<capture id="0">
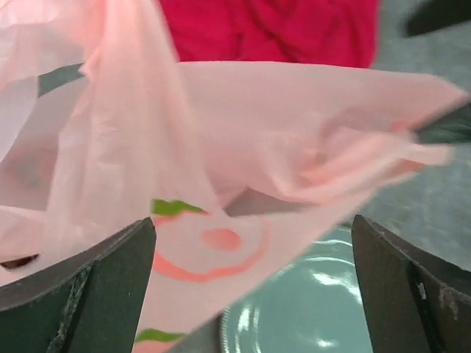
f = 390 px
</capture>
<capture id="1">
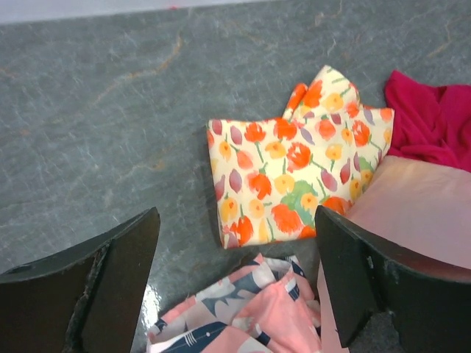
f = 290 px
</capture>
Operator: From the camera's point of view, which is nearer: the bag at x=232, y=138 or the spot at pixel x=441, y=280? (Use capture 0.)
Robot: The spot at pixel x=441, y=280, I think.
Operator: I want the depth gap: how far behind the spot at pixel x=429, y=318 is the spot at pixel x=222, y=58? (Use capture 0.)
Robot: That's about 37.8 centimetres.
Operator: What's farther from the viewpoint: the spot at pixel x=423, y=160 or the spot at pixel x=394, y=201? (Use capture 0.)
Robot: The spot at pixel x=394, y=201, it's more distant.
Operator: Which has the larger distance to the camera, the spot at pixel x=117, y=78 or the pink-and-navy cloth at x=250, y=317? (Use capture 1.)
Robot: The spot at pixel x=117, y=78, by depth.
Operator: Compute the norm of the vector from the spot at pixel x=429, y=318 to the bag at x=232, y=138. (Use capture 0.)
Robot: ~16.2 centimetres
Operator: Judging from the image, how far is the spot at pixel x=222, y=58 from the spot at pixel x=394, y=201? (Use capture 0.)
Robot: 26.3 centimetres or so.
